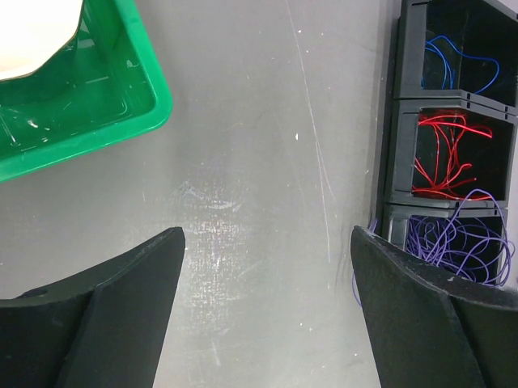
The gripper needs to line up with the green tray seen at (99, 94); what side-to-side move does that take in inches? left by 5.0
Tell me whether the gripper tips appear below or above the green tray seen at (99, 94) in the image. below
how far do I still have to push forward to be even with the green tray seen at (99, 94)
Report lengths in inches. 5.1
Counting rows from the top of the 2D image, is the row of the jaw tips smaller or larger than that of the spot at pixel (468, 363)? smaller
